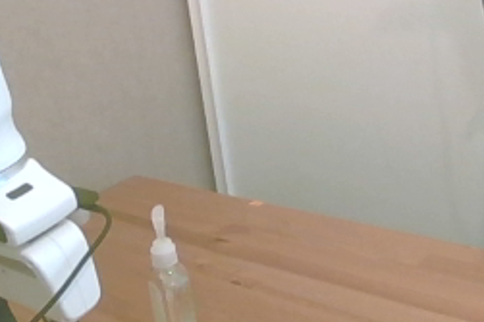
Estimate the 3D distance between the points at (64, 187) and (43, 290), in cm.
8.3
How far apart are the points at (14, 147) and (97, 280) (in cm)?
12.8
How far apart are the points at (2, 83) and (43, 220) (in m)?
0.12
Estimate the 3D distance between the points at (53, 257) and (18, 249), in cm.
2.8
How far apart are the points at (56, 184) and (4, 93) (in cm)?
8.4
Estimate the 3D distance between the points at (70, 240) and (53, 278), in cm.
3.2
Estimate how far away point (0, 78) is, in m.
0.61
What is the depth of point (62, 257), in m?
0.60
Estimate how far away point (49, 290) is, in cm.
60.7
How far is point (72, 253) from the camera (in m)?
0.61
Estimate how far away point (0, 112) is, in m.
0.61
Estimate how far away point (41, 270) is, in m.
0.59
